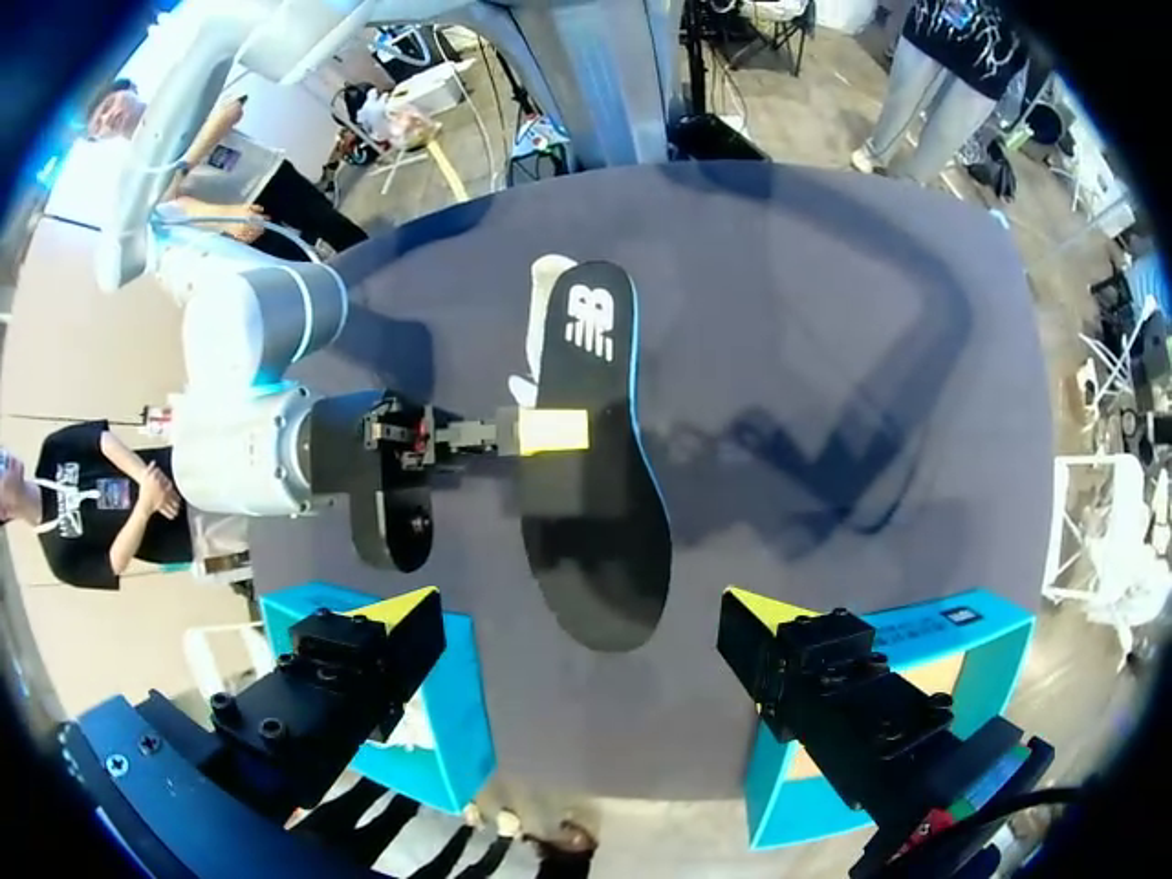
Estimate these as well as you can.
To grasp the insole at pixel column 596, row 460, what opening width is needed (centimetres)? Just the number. 7.3
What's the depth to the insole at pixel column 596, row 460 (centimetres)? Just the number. 22.0
